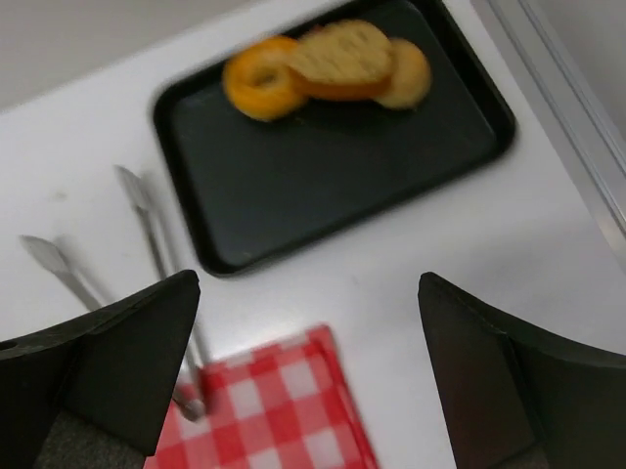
Say whether the roll seen at (413, 73) sits closer to the lens than point (3, 169) does. Answer in JSON.
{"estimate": true}

What's the camera depth reading for the black tray seen at (333, 166) in cm? Answer in JSON.
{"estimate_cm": 40.0}

From where this photo was taken, how far away is the slice in cm? Answer in JSON.
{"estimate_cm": 35.5}

Estimate how far from the lens point (534, 315) is. Report lengths in cm. Answer in JSON.
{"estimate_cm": 34.5}

camera to point (163, 114) distance pls
Report lengths in cm. Answer in JSON.
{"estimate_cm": 43.4}

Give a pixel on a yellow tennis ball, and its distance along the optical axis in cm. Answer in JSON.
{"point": null, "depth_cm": null}

